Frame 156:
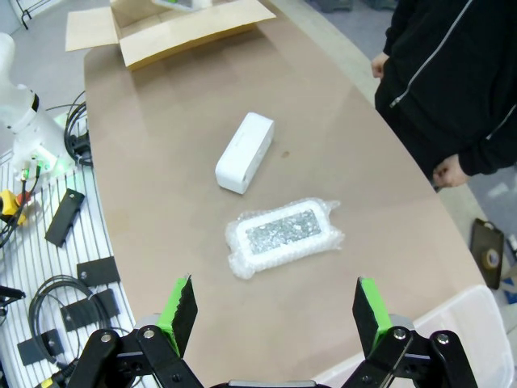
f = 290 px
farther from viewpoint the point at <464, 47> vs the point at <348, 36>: the point at <348, 36>
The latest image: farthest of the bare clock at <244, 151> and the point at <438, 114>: the point at <438, 114>
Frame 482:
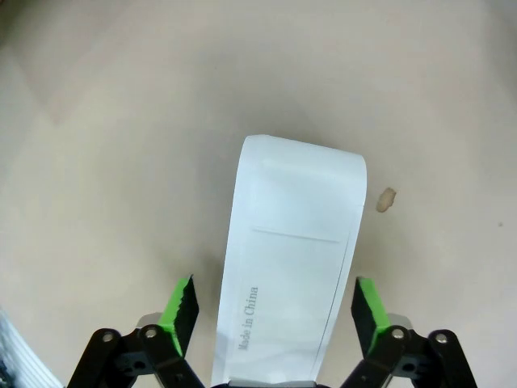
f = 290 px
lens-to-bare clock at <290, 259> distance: 103 millimeters
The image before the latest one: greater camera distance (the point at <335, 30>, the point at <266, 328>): the point at <335, 30>
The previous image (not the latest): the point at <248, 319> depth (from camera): 425 millimeters
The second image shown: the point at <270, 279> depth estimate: 105 millimeters
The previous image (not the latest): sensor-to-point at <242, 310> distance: 431 millimeters
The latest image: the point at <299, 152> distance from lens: 103 millimeters
